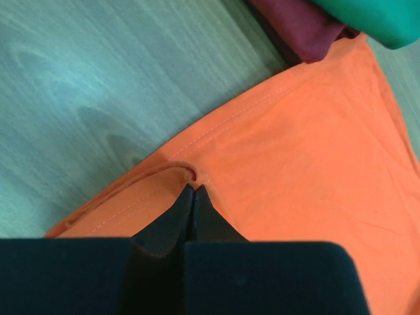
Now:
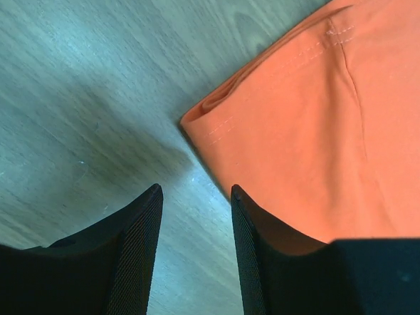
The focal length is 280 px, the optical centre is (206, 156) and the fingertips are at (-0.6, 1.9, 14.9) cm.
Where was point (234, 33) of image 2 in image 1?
[108, 152]
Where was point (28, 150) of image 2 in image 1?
out of view
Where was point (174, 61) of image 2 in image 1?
[48, 182]
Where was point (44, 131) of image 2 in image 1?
out of view
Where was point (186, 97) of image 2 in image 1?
[62, 210]
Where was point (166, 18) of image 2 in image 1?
[39, 149]
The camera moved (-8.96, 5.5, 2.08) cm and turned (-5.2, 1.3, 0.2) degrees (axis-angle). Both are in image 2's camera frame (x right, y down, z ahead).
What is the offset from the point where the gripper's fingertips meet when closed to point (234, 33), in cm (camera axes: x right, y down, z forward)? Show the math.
Same point in image 1: (108, 152)
Lens distortion: small
Without the rotation = (108, 152) rotated by (5.2, -1.3, -0.2) degrees = (100, 127)
Parallax in x = 100 - 234 = -134 px
Pixels from centre = 100 - 206 = -106 px
Depth = (focal length · move right - pixels from centre · move ahead) / parallax = (280 · (-8.96) - (-106) · 2.08) / (-134) = (-2508.8 - (-220.48)) / (-134) = -2288.32 / (-134) = 17.1 cm
Right of the camera = (x - centre x) · depth / focal length = (234 - 206) · 17.1 / 280 = 1.7 cm
Down from the camera = (y - centre y) · depth / focal length = (33 - 156) · 17.1 / 280 = -7.5 cm
From the fingertips = (right, down, depth) - fingertips = (1.7, -7.5, 17.1) - (-0.6, 1.9, 14.9) = (2.3, -9.4, 2.2) cm
Is that point where the fingertips would close? no
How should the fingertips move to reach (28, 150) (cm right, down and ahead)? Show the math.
Same point in image 1: out of view, so can't triangulate
Depth by eye ≈ 13.9 cm
Right of the camera ≈ -9.0 cm
Down from the camera ≈ -0.3 cm
From the fingertips = (right, down, depth) - fingertips = (-9.0, -0.3, 13.9) - (-0.6, 1.9, 14.9) = (-8.4, -2.2, -1.0) cm
Is that point where the fingertips would close? no
